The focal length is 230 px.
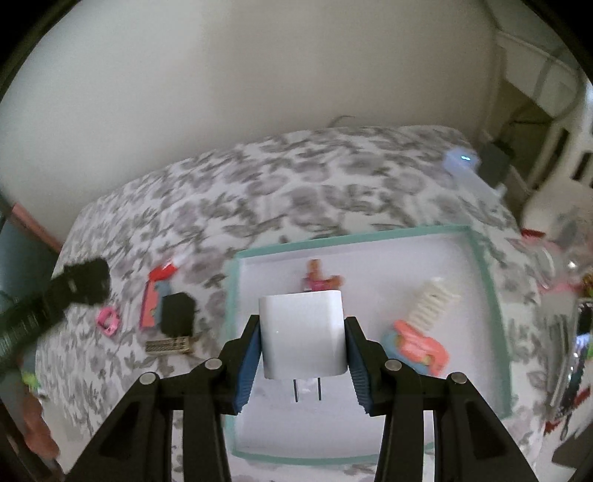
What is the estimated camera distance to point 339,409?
0.629 ft

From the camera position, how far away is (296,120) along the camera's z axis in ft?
1.41

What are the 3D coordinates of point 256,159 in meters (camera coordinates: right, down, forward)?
(-0.085, -0.196, 0.403)

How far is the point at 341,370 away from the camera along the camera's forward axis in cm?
10.0

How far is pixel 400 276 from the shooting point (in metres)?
0.24

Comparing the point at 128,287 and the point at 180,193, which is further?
the point at 180,193

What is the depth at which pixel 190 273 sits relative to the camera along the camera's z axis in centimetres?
30.9

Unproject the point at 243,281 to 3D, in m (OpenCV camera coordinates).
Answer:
(-0.071, 0.025, 0.276)

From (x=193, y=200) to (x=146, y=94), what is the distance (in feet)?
1.06

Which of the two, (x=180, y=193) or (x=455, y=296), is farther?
(x=180, y=193)

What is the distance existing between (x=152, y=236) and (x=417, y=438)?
463 mm

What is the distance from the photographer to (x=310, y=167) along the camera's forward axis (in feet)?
1.18

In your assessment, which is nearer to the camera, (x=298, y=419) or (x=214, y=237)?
(x=298, y=419)

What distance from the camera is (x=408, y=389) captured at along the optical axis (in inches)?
2.38

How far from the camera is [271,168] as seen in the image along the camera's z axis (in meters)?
0.38

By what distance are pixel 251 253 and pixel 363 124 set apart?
0.38m

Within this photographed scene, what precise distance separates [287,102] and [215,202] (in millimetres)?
261

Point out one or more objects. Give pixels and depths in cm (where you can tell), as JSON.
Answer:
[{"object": "gold patterned strip", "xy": [167, 346], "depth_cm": 24.6}, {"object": "red tube", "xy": [163, 273], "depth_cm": 30.2}, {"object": "black box", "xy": [178, 313], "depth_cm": 25.0}, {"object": "pink band", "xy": [108, 322]}, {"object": "teal-rimmed white tray", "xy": [232, 297], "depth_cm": 24.8}, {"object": "white plug adapter", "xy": [302, 334], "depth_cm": 10.2}]
